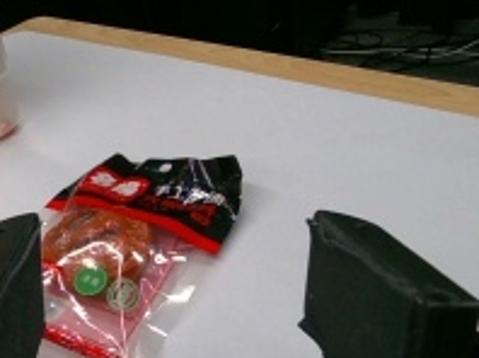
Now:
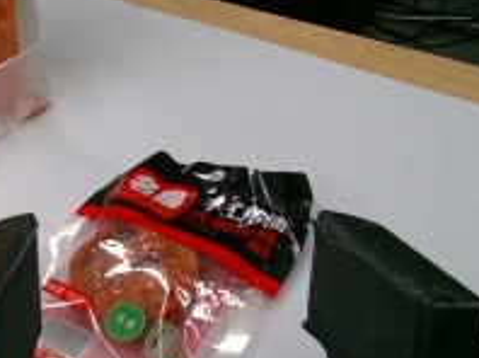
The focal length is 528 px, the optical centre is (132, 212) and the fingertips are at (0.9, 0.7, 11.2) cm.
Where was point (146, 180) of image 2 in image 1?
[105, 176]
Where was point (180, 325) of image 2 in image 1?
[137, 280]
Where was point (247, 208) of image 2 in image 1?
[190, 189]
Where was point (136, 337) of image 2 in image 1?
[100, 291]
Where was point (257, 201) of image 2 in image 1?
[198, 183]
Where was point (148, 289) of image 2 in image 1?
[108, 254]
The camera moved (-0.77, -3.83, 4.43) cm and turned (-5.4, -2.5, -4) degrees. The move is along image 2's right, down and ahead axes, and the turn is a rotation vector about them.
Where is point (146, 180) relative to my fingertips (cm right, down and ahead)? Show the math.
Match in image 1: (105, 176)
Lens distortion: small
Corrected for the turn = (105, 176) rotated by (5.4, 2.5, 4) degrees = (132, 125)
Parallax in y = 125 − 180 = -55 px
Pixels from centre = 125 − 212 = -87 px
Depth = (focal length × move down − pixels from centre × move ahead) / parallax = (528 × (-3.83) − (-87) × 4.43) / (-55) = (-2022.24 − (-385.41)) / (-55) = -1636.83 / (-55) = 29.8 cm
Right of the camera = (x − centre x) × depth / focal length = (146 − 132) × 29.8 / 528 = 0.8 cm
Down from the camera = (y − centre y) × depth / focal length = (180 − 212) × 29.8 / 528 = -1.8 cm
Offset = (right, down, depth) − fingertips = (0.8, -1.8, 29.8) − (0.9, 0.7, 11.2) = (-0.1, -2.5, 18.6) cm
If I closed now, would that point be between the fingertips? no
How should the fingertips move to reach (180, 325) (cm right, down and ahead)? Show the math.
Match in image 1: (137, 280)
Lens distortion: small
Corrected for the turn = (137, 280) rotated by (5.4, 2.5, 4) degrees = (157, 231)
Parallax in y = 231 − 325 = -94 px
Pixels from centre = 231 − 212 = 19 px
Depth = (focal length × move down − pixels from centre × move ahead) / parallax = (528 × (-3.83) − 19 × 4.43) / (-94) = (-2022.24 − 84.17) / (-94) = -2106.41 / (-94) = 22.4 cm
Right of the camera = (x − centre x) × depth / focal length = (180 − 132) × 22.4 / 528 = 2.0 cm
Down from the camera = (y − centre y) × depth / focal length = (325 − 212) × 22.4 / 528 = 4.8 cm
Offset = (right, down, depth) − fingertips = (2.0, 4.8, 22.4) − (0.9, 0.7, 11.2) = (1.1, 4.1, 11.2) cm
If I closed now, would that point be between the fingertips? no
